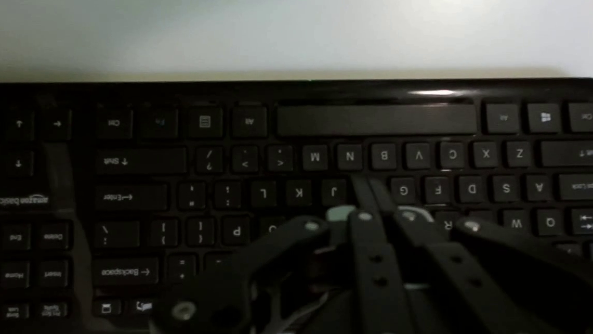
Give me the range from the camera to the spot at pixel [280, 302]. Report lengths in centimeters. 11.3
Which has the larger depth value, the spot at pixel [328, 329] or the spot at pixel [335, 101]? spot at pixel [335, 101]
Relative to the camera, is the spot at pixel [242, 259] farther off than the spot at pixel [81, 30]? (Y/N) N
Give me the direct distance from the spot at pixel [335, 101] to the spot at pixel [328, 329]. Report lengths in centimeters. 14.5
How far does the camera sit from the spot at pixel [274, 180] (centimeters)? 20.3
need distance the spot at pixel [242, 259] to the spot at pixel [179, 18]
Report lengths in centimeters. 17.0
